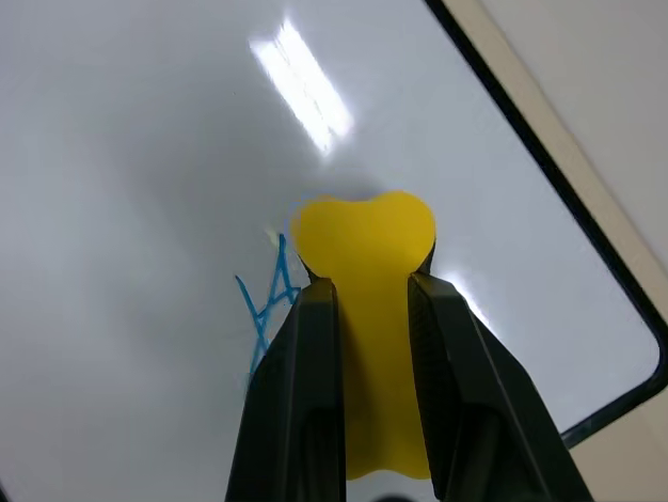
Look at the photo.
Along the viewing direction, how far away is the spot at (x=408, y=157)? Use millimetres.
Somewhere near 139 millimetres.
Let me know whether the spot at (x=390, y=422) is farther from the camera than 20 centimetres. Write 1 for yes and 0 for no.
0
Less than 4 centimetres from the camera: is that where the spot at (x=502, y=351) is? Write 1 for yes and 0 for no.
0
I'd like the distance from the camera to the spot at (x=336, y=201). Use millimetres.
Roughly 103 millimetres from the viewpoint.
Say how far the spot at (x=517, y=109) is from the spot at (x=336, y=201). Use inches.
Around 3.1 inches.
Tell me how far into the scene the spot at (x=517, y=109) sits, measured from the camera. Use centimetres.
Looks like 13.9 centimetres.
